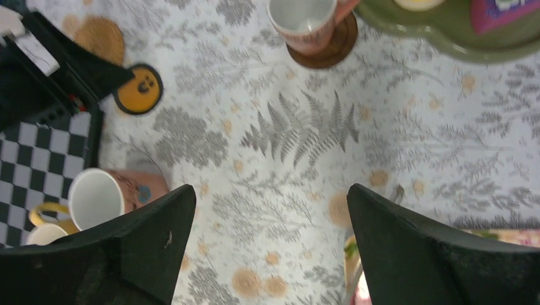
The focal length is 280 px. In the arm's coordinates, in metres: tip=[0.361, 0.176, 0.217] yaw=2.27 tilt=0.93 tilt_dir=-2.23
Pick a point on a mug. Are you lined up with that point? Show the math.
Mug: pixel (304, 19)
Where the gripper would land if it went straight down: (317, 173)
Offset right in the picture ≈ -0.003 m
Offset up in the picture ≈ 0.163 m
Picture right, in the arm's axes = (cos(yaw), sin(yaw)) = (cos(2.27), sin(2.27)) = (-0.644, 0.765)
Picture up, in the arm's axes = (-sin(yaw), cos(yaw)) = (-0.765, -0.644)
Move = offset right × picture right + offset up × picture up = -0.003 × (-0.644, 0.765) + 0.163 × (-0.765, -0.644) = (-0.123, -0.107) m
New position = tip + move = (0.361, 0.176) + (-0.123, -0.107) = (0.238, 0.069) m
Length of the move = √((-0.123)² + (-0.107)²) = 0.163 m
Lined up (within 0.02 m)? 0.163 ≥ 0.02, so no
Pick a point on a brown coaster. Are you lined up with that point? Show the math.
Brown coaster: pixel (321, 60)
Where the gripper would land if it went straight down: (317, 173)
Offset right in the picture ≈ 0.007 m
Offset up in the picture ≈ 0.143 m
Picture right, in the arm's axes = (cos(yaw), sin(yaw)) = (cos(2.27), sin(2.27)) = (-0.644, 0.765)
Picture up, in the arm's axes = (-sin(yaw), cos(yaw)) = (-0.765, -0.644)
Move = offset right × picture right + offset up × picture up = 0.007 × (-0.644, 0.765) + 0.143 × (-0.765, -0.644) = (-0.114, -0.087) m
New position = tip + move = (0.361, 0.176) + (-0.114, -0.087) = (0.247, 0.089) m
Length of the move = √((-0.114)² + (-0.087)²) = 0.143 m
Lined up (within 0.02 m)? 0.143 ≥ 0.02, so no
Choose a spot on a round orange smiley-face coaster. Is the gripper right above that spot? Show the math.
Round orange smiley-face coaster: pixel (137, 96)
Where the gripper would land if it went straight down: (317, 173)
Offset right in the picture ≈ -0.275 m
Offset up in the picture ≈ 0.117 m
Picture right, in the arm's axes = (cos(yaw), sin(yaw)) = (cos(2.27), sin(2.27)) = (-0.644, 0.765)
Picture up, in the arm's axes = (-sin(yaw), cos(yaw)) = (-0.765, -0.644)
Move = offset right × picture right + offset up × picture up = -0.275 × (-0.644, 0.765) + 0.117 × (-0.765, -0.644) = (0.088, -0.286) m
New position = tip + move = (0.361, 0.176) + (0.088, -0.286) = (0.449, -0.110) m
Length of the move = √(0.088² + (-0.286)²) = 0.299 m
Lined up (within 0.02 m)? 0.299 ≥ 0.02, so no
